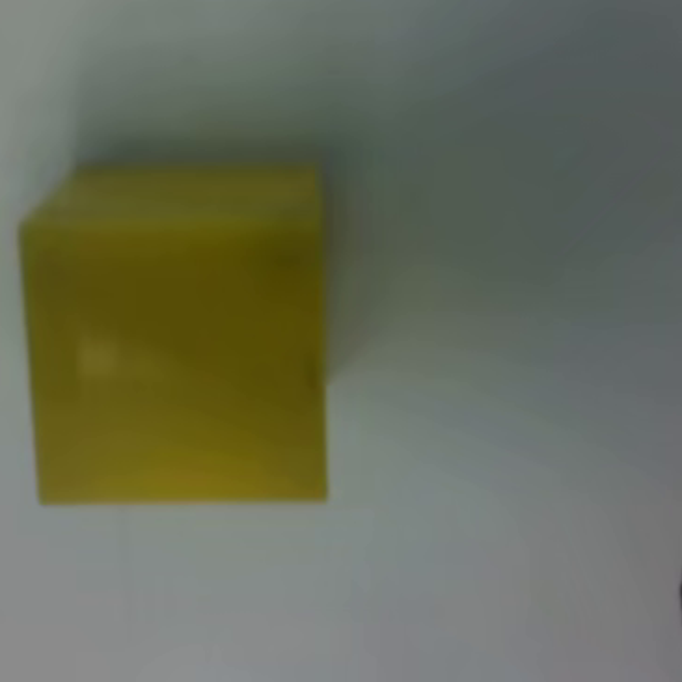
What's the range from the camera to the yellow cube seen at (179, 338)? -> 14.3 centimetres
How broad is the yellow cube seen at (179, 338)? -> 3.8 centimetres
